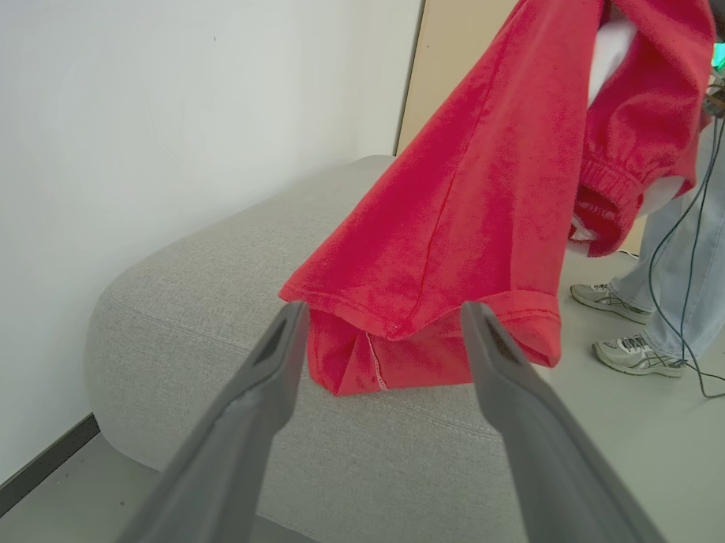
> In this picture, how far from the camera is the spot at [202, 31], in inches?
22 inches
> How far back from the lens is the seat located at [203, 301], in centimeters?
42 centimeters
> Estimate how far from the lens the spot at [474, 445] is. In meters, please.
0.35 meters
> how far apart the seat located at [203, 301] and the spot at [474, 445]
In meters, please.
0.31 meters
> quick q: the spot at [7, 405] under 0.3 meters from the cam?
no
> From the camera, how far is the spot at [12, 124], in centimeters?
39 centimeters
